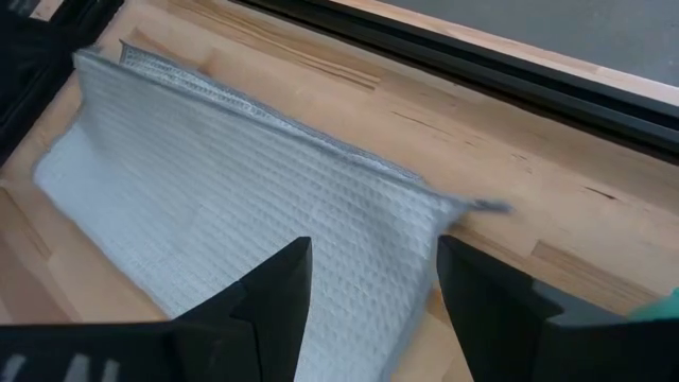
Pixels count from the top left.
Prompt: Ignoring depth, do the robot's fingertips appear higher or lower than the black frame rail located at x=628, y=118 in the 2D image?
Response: lower

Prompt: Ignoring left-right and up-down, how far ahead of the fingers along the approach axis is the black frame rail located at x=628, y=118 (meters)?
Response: 0.092 m

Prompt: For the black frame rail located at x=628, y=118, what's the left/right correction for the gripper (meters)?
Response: right by 0.143 m

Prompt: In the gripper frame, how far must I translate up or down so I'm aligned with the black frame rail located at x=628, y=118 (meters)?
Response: up by 0.029 m

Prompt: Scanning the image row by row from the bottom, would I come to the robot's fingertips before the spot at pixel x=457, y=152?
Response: yes

